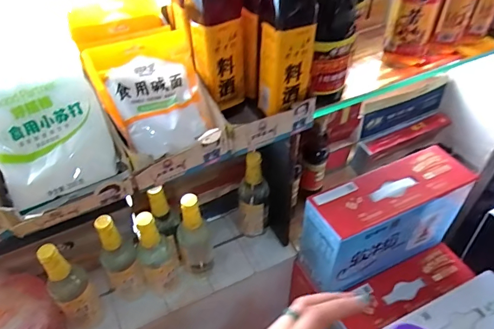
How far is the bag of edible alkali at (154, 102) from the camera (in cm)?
49.0
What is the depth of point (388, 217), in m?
0.715
